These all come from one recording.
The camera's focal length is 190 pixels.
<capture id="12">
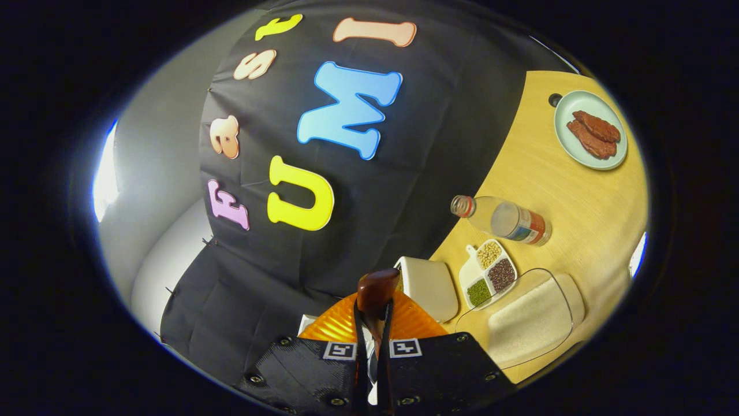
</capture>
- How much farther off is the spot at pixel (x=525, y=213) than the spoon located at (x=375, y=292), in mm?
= 119
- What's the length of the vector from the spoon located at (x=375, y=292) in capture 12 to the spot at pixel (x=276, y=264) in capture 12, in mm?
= 1000
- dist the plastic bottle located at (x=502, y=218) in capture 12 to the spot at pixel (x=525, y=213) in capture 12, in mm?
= 58
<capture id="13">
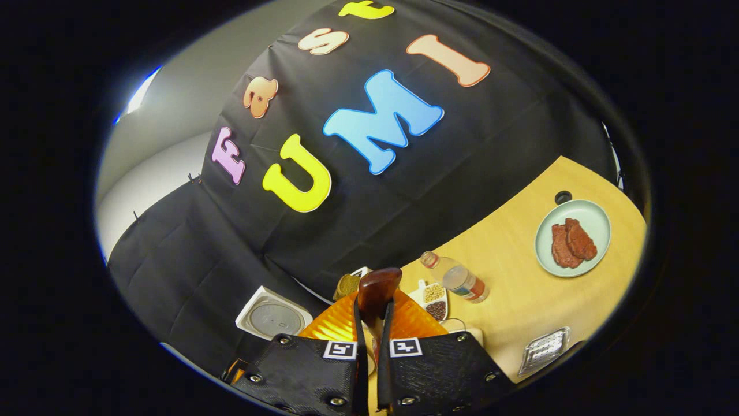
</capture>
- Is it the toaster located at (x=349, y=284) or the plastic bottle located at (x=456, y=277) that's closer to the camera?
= plastic bottle
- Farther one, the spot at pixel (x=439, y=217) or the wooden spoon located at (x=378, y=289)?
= spot at pixel (x=439, y=217)
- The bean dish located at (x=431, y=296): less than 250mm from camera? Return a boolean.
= False
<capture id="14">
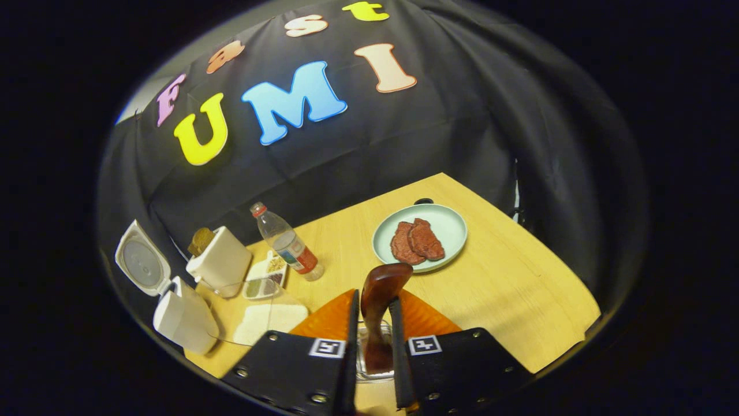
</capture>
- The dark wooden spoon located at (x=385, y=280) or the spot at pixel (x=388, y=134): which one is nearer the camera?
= dark wooden spoon located at (x=385, y=280)
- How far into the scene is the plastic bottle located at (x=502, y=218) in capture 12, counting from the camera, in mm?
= 220
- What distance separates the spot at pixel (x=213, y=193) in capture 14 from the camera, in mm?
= 612
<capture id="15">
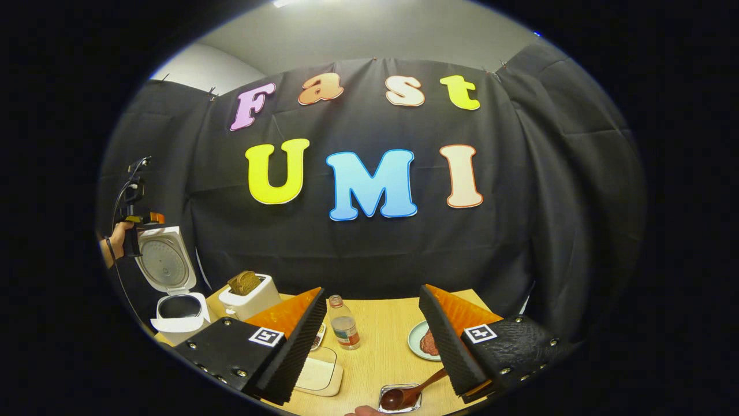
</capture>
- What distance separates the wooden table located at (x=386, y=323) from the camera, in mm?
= 493
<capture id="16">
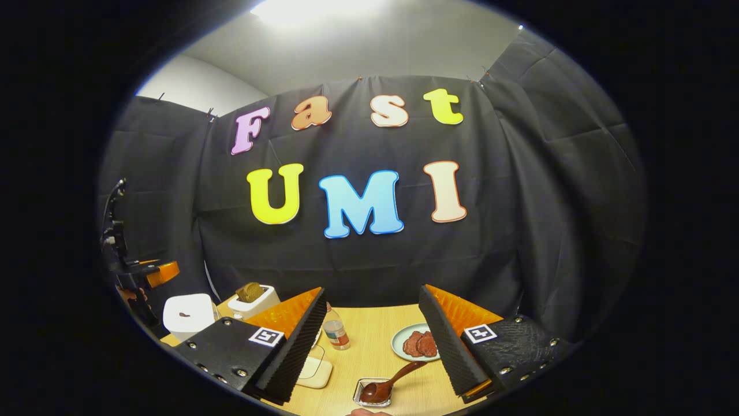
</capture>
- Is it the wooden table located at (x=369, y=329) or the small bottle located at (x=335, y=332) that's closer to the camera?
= small bottle
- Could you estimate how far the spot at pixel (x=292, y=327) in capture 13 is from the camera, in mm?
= 486
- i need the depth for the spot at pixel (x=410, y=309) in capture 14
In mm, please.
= 104
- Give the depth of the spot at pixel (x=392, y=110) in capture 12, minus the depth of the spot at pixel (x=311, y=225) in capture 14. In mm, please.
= -124
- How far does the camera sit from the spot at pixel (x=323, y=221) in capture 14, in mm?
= 632
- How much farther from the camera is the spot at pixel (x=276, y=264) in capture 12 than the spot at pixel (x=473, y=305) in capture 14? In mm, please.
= 682
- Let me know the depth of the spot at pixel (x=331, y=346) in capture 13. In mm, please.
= 61
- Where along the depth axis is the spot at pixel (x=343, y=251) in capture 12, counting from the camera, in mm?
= 827
